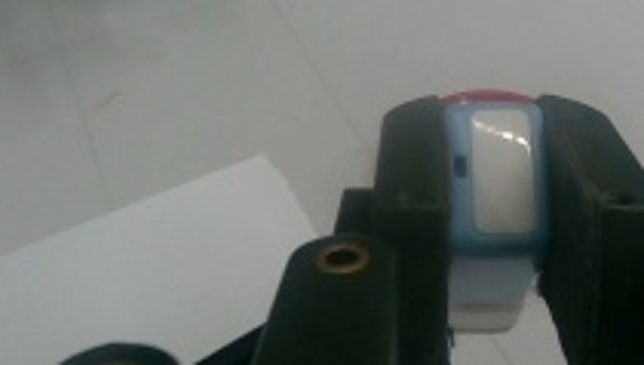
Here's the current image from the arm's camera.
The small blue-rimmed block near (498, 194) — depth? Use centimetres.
approximately 8.9 cm

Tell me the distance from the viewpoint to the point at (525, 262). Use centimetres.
approximately 8.9 cm

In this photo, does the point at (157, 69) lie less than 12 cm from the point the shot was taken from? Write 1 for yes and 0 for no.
0

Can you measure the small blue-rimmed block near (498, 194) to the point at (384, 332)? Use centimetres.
approximately 3.5 cm

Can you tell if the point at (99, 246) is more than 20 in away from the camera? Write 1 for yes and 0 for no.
0

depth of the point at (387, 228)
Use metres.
approximately 0.076 m

